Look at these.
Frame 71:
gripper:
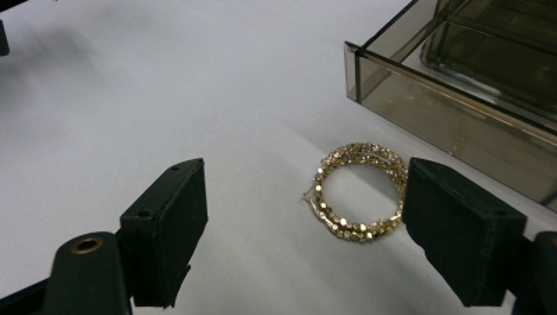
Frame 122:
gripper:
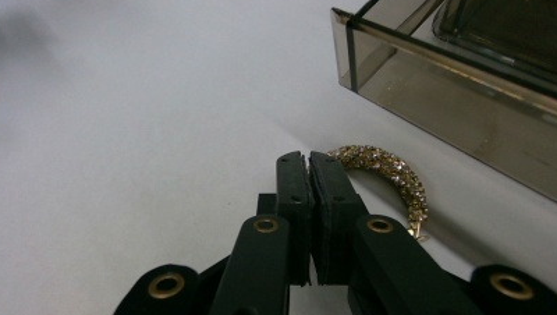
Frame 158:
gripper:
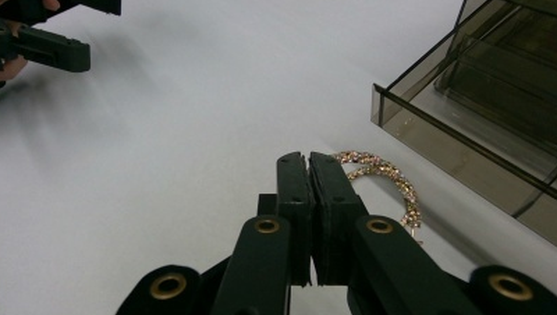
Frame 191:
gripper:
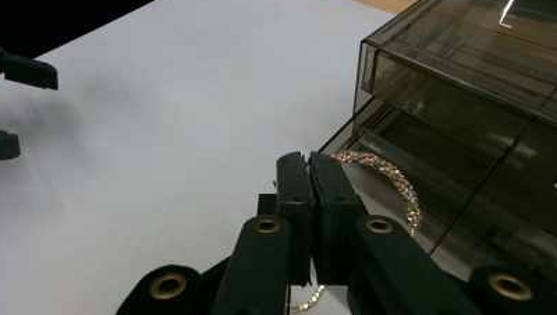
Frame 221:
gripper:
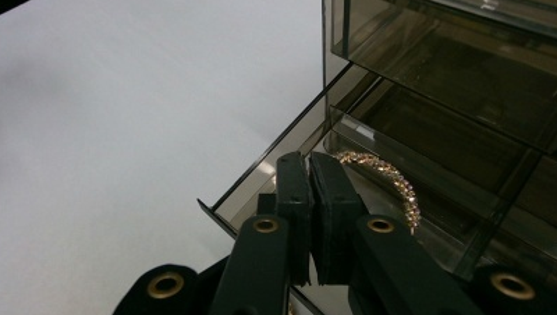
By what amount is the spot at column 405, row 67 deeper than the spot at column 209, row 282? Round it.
4 cm
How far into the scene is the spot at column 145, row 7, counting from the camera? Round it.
31 cm
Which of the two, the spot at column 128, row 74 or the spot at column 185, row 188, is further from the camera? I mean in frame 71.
the spot at column 128, row 74
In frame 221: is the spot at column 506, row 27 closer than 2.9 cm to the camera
no
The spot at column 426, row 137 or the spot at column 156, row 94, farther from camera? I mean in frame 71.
the spot at column 156, row 94
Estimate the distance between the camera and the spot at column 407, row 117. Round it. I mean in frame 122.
9 cm
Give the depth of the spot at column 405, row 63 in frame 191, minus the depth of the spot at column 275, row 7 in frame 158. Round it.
-17 cm
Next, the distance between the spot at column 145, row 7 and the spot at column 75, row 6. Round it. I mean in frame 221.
9 cm
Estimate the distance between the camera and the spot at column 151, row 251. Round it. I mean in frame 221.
16 cm
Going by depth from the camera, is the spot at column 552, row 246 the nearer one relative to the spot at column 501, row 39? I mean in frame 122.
yes
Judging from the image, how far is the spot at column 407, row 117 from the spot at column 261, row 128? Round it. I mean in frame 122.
7 cm
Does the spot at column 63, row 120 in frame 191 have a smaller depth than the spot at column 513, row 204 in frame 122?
no
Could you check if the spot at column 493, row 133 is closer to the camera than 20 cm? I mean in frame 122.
yes
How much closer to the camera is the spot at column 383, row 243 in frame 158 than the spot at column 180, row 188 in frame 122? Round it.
7 cm
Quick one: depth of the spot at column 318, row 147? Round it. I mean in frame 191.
25 cm
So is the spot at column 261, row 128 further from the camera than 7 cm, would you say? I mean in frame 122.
yes
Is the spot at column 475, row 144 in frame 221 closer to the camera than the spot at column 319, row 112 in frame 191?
yes
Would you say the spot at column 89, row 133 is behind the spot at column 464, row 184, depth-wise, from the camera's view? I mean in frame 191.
yes
